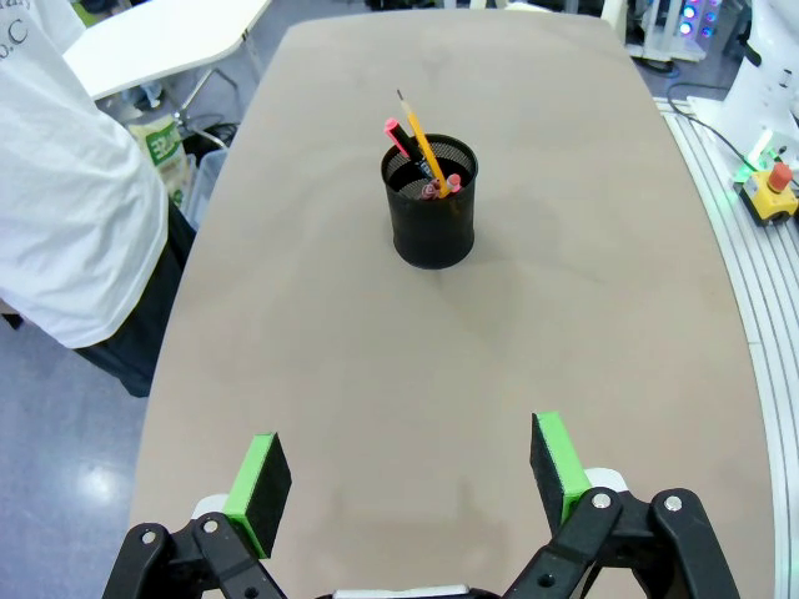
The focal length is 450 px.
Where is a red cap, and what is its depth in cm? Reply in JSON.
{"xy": [780, 175], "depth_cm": 51.2}
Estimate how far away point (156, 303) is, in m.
0.643
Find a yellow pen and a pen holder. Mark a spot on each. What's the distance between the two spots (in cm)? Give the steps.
Yellow pen: at (422, 142), depth ≈ 36.3 cm
Pen holder: at (433, 230), depth ≈ 38.6 cm
Difference across the image ≈ 7.2 cm
Depth difference = 38.6 - 36.3 = 2.3 cm
Straight-line distance = √(difference across the image² + depth difference²) = √(7.2² + 2.3²) = 7.6 cm
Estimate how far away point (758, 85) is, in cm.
51.7
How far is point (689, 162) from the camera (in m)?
0.650
